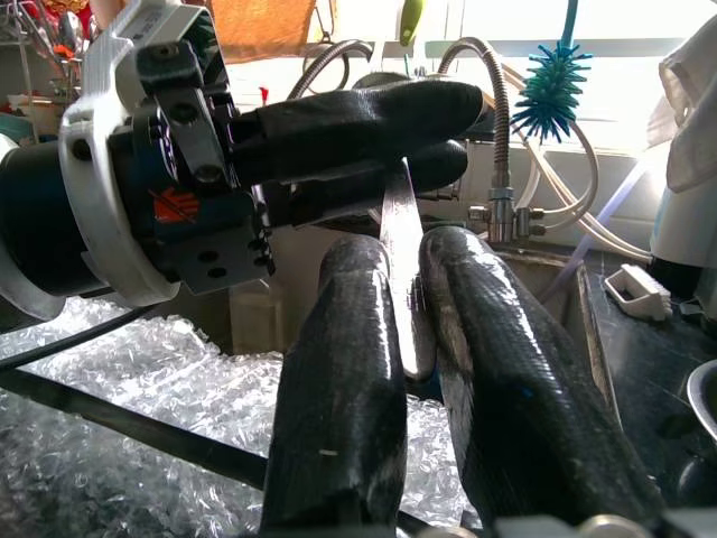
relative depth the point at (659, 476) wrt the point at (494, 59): -0.25 meters
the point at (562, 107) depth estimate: 0.39 meters
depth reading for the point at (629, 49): 0.52 meters
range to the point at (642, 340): 0.32 meters
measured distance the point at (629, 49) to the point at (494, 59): 0.21 meters
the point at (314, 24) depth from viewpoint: 0.67 meters
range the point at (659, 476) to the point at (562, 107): 0.31 meters
